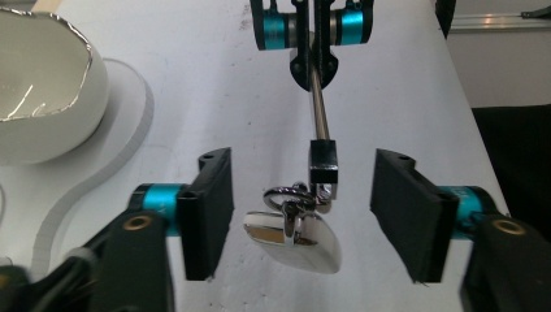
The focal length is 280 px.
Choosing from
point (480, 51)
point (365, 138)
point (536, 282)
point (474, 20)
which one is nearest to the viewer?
point (536, 282)

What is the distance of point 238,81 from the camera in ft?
0.98

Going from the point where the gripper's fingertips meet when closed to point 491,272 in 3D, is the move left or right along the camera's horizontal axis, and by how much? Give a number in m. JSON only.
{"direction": "right", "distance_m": 0.036}

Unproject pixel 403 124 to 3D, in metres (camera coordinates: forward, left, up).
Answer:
(0.252, -0.114, 0.029)

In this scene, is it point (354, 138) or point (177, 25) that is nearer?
point (354, 138)

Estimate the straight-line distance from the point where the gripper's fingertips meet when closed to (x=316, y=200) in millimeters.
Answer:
12

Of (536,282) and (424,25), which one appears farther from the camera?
(424,25)

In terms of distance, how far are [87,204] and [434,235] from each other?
282mm

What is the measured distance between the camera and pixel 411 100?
0.860ft

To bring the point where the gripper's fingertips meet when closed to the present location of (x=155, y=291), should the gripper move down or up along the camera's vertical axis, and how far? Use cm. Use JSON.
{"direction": "down", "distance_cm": 1.6}

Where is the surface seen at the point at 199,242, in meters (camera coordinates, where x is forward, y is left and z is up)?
(0.076, 0.021, -0.023)

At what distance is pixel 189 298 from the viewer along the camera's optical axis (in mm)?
209

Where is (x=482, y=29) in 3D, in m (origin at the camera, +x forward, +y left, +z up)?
(1.037, -0.768, 0.471)

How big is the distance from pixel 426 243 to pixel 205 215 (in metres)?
0.06

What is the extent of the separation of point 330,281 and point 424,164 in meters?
0.12

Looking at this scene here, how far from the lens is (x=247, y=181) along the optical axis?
24.6cm

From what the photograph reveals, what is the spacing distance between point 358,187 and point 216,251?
169 mm

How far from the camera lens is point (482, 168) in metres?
0.23

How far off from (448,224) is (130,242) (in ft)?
0.25

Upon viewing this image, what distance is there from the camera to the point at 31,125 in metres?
0.20

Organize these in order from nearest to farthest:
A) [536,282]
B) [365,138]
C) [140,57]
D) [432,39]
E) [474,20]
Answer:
[536,282] → [365,138] → [432,39] → [140,57] → [474,20]

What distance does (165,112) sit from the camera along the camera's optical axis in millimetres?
293

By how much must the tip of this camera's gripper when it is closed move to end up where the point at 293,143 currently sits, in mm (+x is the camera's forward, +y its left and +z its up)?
(144, -6, 19)

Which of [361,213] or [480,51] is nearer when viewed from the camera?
[361,213]

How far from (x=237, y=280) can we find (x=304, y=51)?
0.17 m

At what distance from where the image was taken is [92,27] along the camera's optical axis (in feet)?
1.24

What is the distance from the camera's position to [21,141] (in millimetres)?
208
